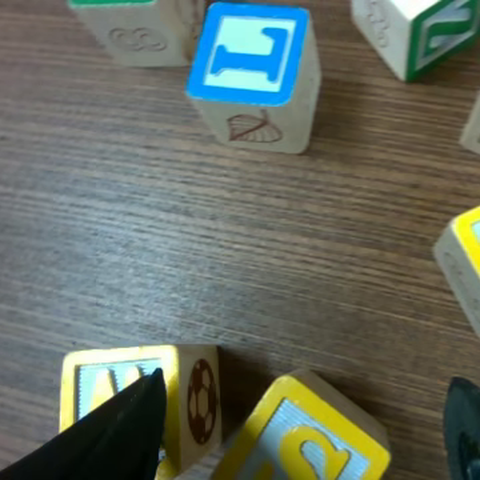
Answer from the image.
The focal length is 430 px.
Tell me the horizontal and vertical moves to align the end effector with the small wooden cube at (307, 434). Answer in millimeters. A rough figure will do.
Answer:
right: 1, then down: 6
